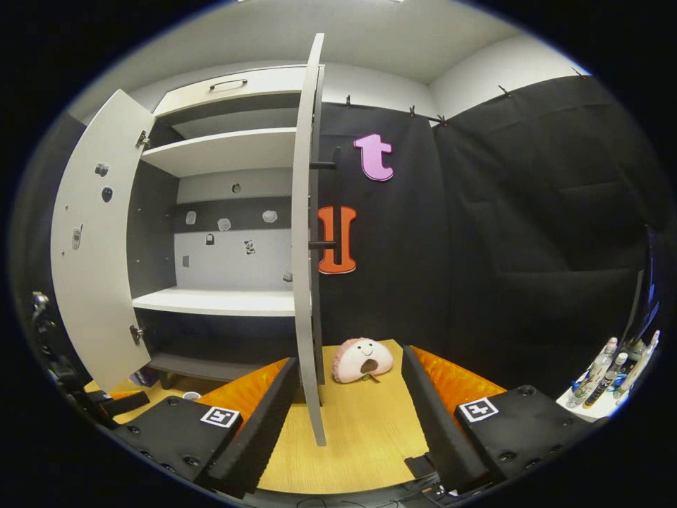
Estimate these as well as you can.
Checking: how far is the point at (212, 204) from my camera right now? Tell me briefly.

From the viewpoint of this photo, the point at (212, 204) is 26.5 inches away.

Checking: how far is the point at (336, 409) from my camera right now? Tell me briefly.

From the viewpoint of this photo, the point at (336, 409) is 17.9 inches away.

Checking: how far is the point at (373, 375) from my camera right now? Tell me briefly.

From the viewpoint of this photo, the point at (373, 375) is 24.3 inches away.

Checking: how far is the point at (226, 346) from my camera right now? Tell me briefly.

From the viewpoint of this photo, the point at (226, 346) is 22.7 inches away.

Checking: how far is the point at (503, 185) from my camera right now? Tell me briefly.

From the viewpoint of this photo, the point at (503, 185) is 28.0 inches away.

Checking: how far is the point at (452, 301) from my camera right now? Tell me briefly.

From the viewpoint of this photo, the point at (452, 301) is 37.3 inches away.

